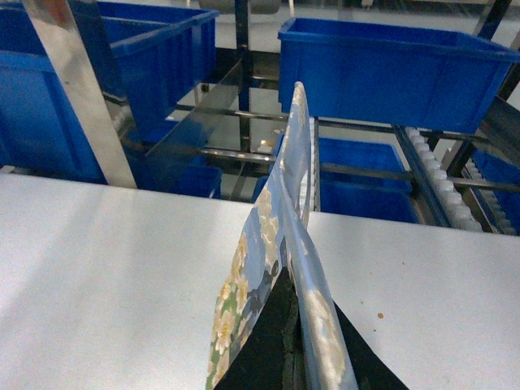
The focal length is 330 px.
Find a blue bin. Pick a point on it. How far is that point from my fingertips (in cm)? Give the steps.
Where the fingertips would meet: pixel (296, 275), depth ≈ 10.1 cm
Blue bin: pixel (441, 64), depth ≈ 63.4 cm
Ahead = object depth - fingertip depth = 63.4 - 10.1 = 53.3 cm
Right of the fingertips ≈ 33.2 cm
Down from the fingertips ≈ -29.2 cm
Distance = sqrt(ahead^2 + right^2 + down^2) = sqrt(53.3^2 + 33.2^2 + (-29.2)^2) = 69.3 cm
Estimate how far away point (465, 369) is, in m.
0.26
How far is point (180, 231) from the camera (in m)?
0.34
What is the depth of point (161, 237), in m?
0.34
